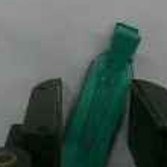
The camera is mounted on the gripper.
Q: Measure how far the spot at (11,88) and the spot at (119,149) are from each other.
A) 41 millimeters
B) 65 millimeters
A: A
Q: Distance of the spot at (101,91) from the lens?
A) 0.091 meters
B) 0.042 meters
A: A
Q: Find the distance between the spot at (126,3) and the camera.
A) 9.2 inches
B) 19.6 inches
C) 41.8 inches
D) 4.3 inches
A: D
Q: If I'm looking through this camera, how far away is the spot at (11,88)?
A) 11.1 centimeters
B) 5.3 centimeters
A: A
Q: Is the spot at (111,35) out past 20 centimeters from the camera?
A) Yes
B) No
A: B
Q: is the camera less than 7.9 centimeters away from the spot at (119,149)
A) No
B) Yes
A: A
